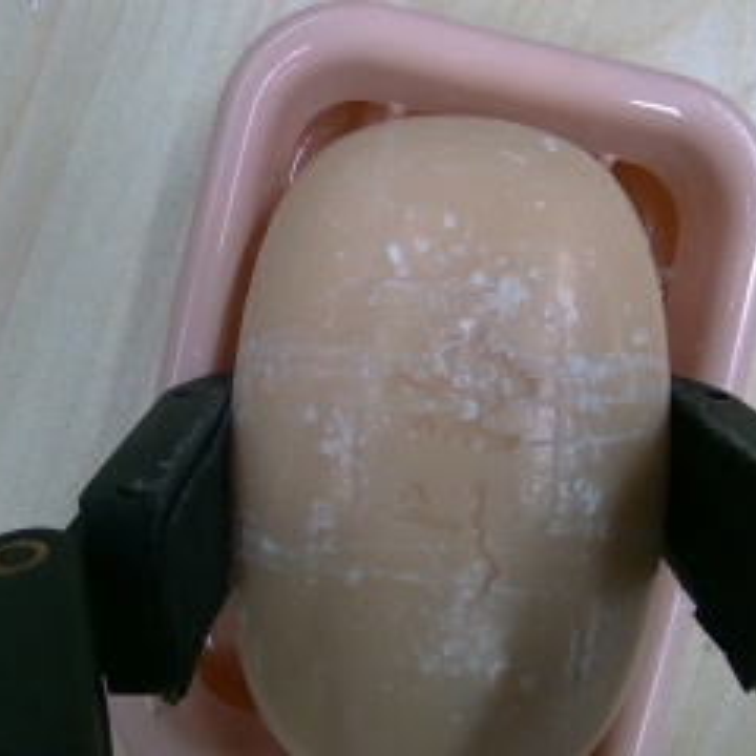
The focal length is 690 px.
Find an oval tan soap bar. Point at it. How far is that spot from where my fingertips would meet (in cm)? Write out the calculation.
Where the fingertips would meet: pixel (439, 423), depth: about 11.4 cm
Oval tan soap bar: pixel (452, 385), depth: about 7.3 cm
Ahead = object depth - fingertip depth = 7.3 - 11.4 = -4.1 cm
Right of the fingertips: about -0.2 cm
Down from the fingertips: about -0.7 cm
Straight-line distance = sqrt(ahead^2 + right^2 + down^2) = sqrt((-4.1)^2 + (-0.2)^2 + (-0.7)^2) = 4.2 cm
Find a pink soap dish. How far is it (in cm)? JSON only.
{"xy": [354, 64], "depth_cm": 10.6}
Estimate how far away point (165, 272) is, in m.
0.128
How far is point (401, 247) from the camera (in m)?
0.075
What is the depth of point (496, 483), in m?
0.073
